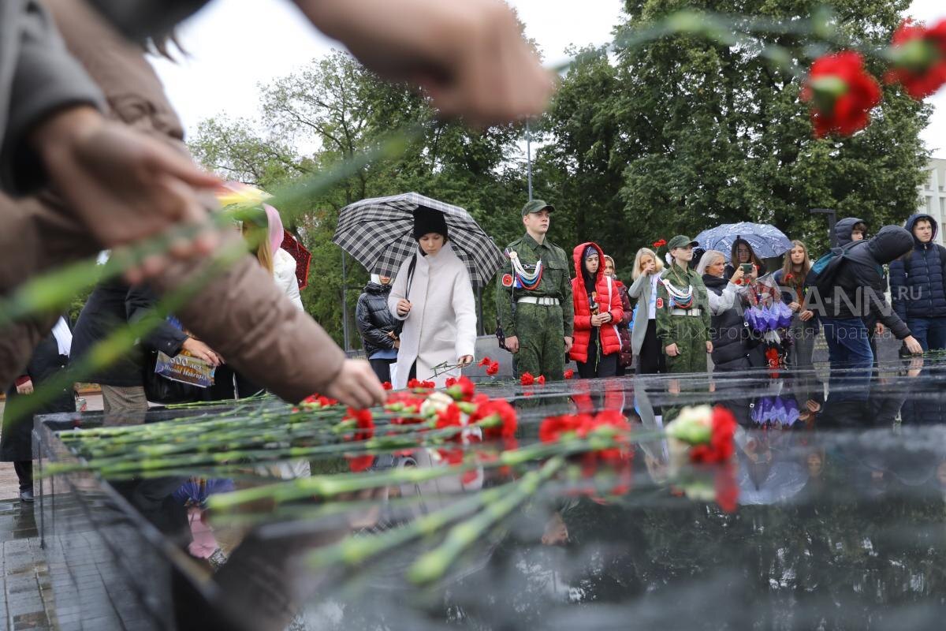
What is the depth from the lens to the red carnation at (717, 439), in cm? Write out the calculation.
Edge pixels: (726, 408), (699, 463)
Physical size across the view ~ 11.1 cm
Size in the image = sqrt((726 - 699)**2 + (463 - 408)**2) = 61 px
Focal length ~ 940 px
Distance from the camera = focal length * physical size / size in the image = 940 * 11.1 / 61 = 171.0 cm
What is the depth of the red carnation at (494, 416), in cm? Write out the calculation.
Edge pixels: (470, 418), (517, 418)
Physical size across the view ~ 11.0 cm
Size in the image = 517 - 470 = 47 px
Distance from the camera = focal length * physical size / size in the image = 940 * 11.0 / 47 = 220.0 cm
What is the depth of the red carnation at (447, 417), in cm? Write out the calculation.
Edge pixels: (435, 420), (463, 420)
Physical size across the view ~ 7.2 cm
Size in the image = 463 - 435 = 28 px
Distance from the camera = focal length * physical size / size in the image = 940 * 7.2 / 28 = 241.7 cm
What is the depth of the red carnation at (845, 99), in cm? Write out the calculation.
Edge pixels: (841, 51), (841, 136)
Physical size across the view ~ 11.1 cm
Size in the image = 136 - 51 = 85 px
Distance from the camera = focal length * physical size / size in the image = 940 * 11.1 / 85 = 122.8 cm
